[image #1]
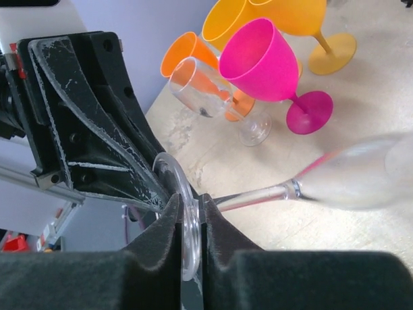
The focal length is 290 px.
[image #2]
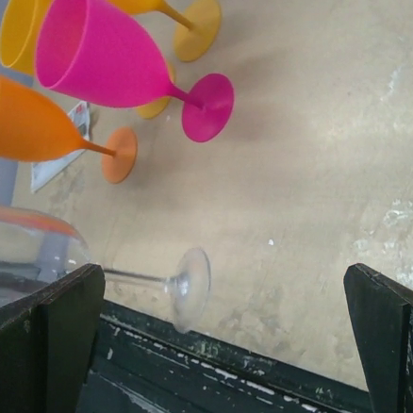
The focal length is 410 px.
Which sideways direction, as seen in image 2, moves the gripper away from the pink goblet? right
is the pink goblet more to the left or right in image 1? right
